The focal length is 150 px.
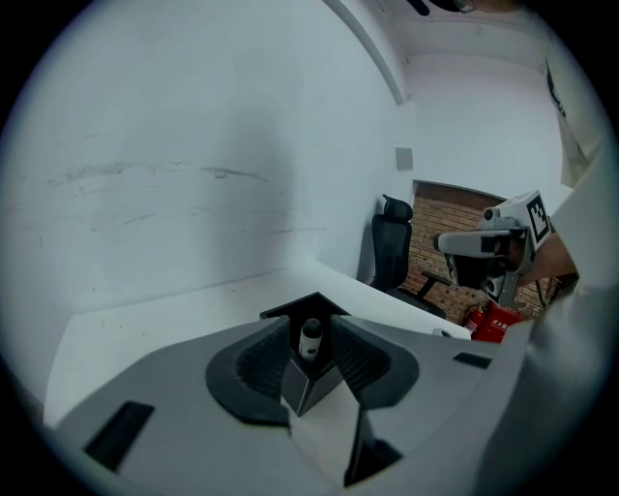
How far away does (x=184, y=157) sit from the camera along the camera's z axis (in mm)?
216

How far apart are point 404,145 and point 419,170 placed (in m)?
0.264

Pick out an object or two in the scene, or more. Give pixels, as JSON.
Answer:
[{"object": "holder", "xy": [312, 385]}, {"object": "pen", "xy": [310, 339]}]

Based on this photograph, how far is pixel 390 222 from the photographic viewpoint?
950mm

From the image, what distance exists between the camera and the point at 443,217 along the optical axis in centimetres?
110.3

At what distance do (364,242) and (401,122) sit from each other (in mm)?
1188

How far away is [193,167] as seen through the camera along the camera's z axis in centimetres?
23.8

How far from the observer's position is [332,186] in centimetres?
57.2

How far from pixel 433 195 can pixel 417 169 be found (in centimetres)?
31.8

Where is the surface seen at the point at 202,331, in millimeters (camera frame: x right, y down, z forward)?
(-197, 158, 210)

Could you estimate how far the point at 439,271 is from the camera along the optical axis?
1168 millimetres

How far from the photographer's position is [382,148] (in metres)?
0.843

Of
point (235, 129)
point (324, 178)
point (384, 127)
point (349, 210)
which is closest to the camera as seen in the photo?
point (235, 129)

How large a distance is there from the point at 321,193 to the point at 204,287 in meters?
0.492

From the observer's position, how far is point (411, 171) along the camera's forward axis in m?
1.107

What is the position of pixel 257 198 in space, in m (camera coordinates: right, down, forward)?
(-0.139, -0.129, 0.368)

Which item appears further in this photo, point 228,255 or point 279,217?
point 279,217

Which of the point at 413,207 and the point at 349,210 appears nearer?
the point at 349,210
